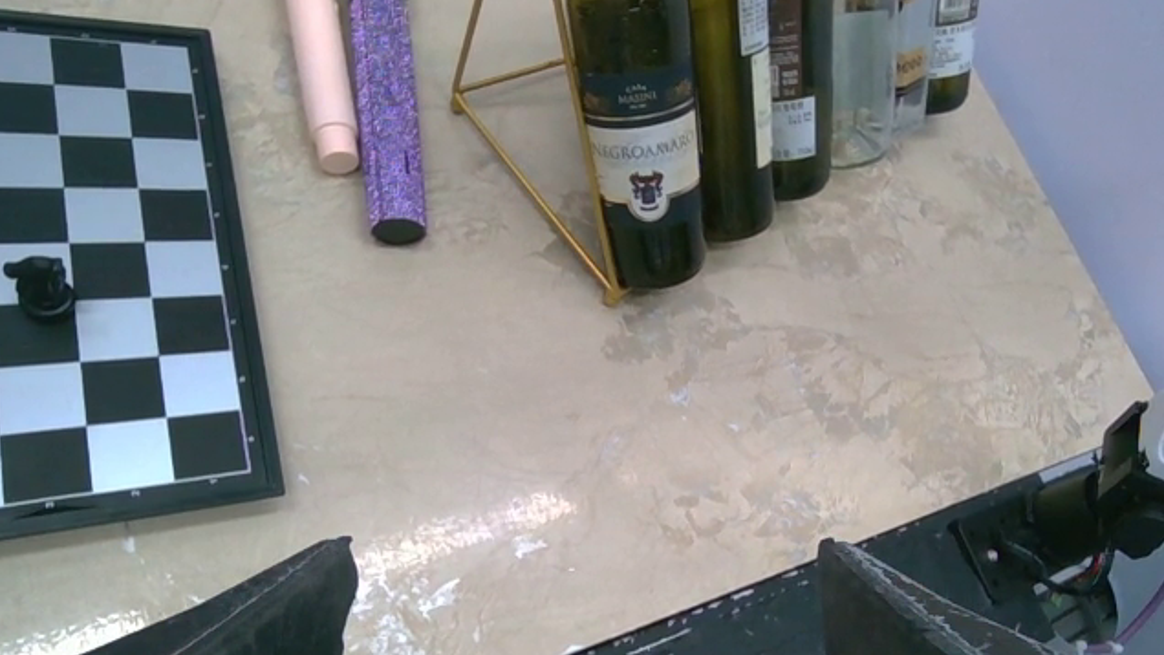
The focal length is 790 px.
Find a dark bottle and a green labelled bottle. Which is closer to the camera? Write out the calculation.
Dark bottle: at (800, 171), depth ≈ 62.7 cm
Green labelled bottle: at (656, 88), depth ≈ 46.7 cm
Comparison: 46.7 < 62.7
Closer to the camera: green labelled bottle
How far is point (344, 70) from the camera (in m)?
0.525
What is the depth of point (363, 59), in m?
0.527
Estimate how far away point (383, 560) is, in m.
0.445
